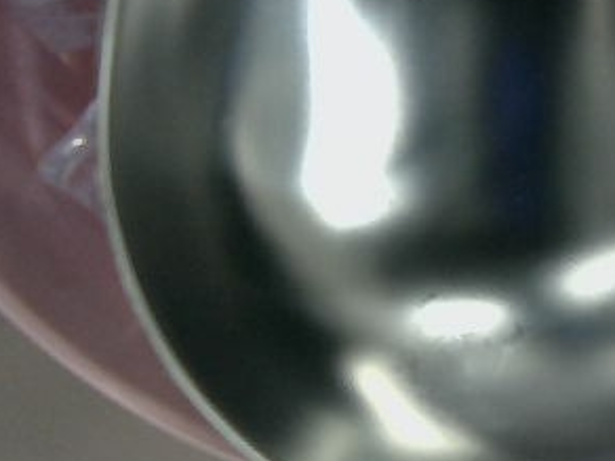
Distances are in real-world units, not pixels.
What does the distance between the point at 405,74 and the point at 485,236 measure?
2.8 cm

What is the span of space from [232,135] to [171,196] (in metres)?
0.013

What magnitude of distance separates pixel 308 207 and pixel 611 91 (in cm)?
5.0

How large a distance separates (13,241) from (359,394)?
0.065m

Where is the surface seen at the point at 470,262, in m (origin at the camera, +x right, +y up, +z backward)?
(0.025, -0.005, -0.146)

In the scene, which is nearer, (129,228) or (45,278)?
(129,228)

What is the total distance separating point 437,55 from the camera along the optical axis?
152 millimetres

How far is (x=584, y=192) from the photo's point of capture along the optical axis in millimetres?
146

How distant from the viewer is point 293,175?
0.494ft

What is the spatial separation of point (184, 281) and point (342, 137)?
0.107 feet

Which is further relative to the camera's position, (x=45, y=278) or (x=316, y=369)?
(x=45, y=278)

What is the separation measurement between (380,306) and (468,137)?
0.030 meters

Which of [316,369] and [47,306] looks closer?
[316,369]

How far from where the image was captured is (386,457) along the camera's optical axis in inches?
5.20

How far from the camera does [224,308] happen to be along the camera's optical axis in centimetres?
14.4

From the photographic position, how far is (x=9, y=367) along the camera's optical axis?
0.822ft

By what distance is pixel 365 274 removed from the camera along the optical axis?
0.147 m

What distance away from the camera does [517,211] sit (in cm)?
14.7

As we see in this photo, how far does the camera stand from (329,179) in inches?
5.93

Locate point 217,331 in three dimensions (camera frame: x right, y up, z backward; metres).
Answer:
(-0.013, -0.015, -0.142)

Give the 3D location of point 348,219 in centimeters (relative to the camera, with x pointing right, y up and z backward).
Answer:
(0.6, 0.2, -14.9)
